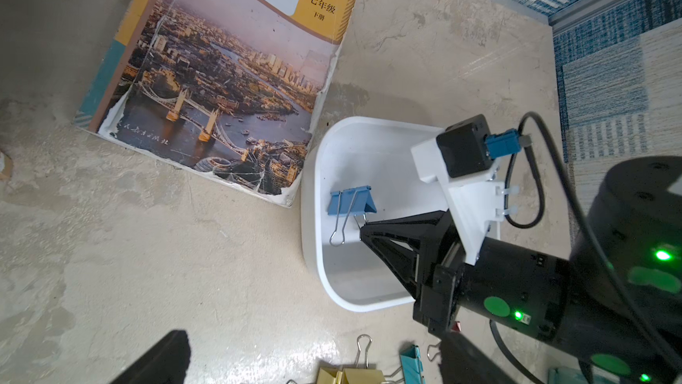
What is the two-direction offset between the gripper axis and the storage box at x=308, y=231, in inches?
0.3in left and 1.9in down.
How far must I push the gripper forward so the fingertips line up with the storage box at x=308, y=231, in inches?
5.4in.
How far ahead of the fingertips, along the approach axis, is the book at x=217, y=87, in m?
0.187m.
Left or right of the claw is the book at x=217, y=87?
Left.
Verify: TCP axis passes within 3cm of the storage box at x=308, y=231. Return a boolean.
False
